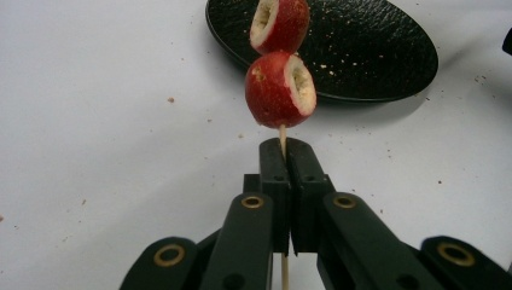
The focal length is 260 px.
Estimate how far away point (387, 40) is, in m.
0.253
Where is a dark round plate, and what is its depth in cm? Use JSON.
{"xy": [368, 54], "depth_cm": 23.7}
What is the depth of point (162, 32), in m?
0.231
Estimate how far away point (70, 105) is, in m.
0.169
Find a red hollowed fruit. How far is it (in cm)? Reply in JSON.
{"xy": [279, 87], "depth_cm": 8.1}
